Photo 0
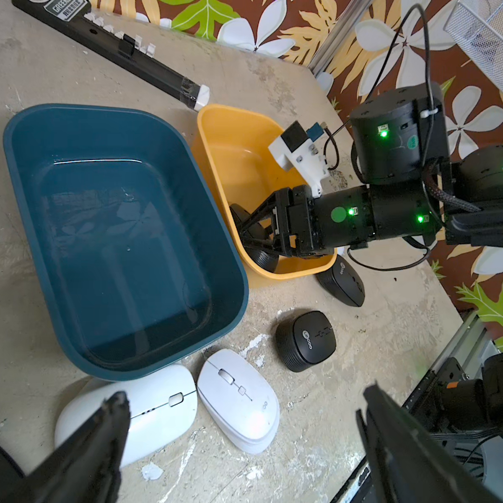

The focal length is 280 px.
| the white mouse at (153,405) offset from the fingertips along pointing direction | 8.8 centimeters. |
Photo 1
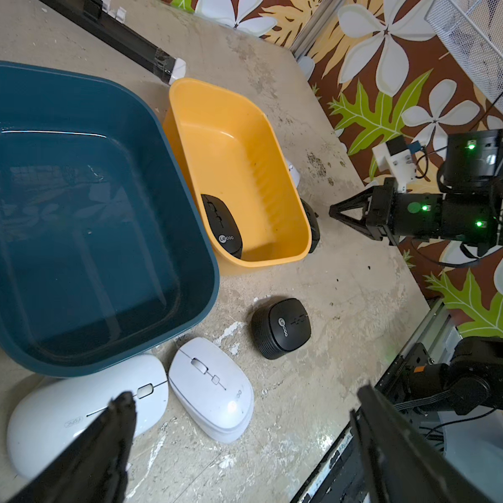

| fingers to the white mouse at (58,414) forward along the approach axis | 6.3 centimeters. |
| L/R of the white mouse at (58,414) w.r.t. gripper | Left. |
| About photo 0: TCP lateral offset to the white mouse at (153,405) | Left 8.1 centimeters. |
